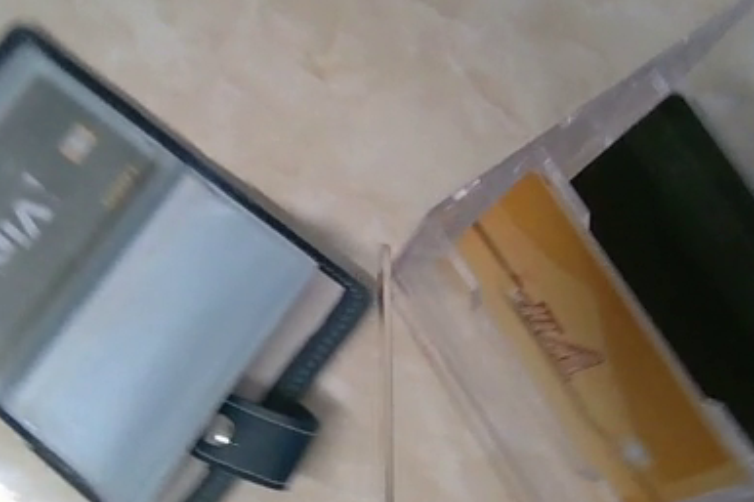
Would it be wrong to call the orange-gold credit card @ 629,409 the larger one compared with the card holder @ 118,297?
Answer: yes
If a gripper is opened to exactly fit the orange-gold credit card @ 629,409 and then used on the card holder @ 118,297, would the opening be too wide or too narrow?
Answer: too narrow
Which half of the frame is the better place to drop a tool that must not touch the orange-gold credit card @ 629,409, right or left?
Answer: left
